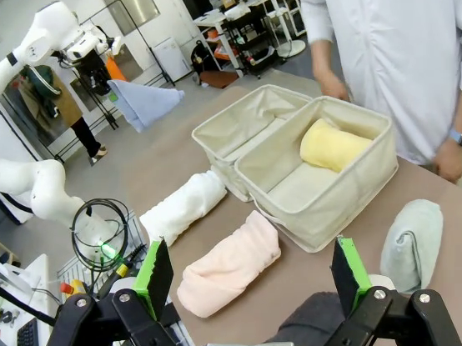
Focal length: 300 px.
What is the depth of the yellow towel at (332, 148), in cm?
67.7
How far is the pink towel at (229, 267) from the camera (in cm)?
57.0
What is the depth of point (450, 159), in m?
0.595
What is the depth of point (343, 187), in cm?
51.2
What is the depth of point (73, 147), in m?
4.218
